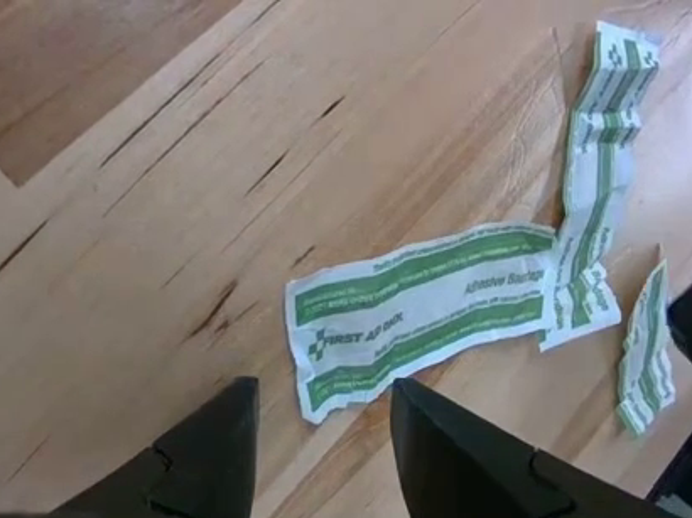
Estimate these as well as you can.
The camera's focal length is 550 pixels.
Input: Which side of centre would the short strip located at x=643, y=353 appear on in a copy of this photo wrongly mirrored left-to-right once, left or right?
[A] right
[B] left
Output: B
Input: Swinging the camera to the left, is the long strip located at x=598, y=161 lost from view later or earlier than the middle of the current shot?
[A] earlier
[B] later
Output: A
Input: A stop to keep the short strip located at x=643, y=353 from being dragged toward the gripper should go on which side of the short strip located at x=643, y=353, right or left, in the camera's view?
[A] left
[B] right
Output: A
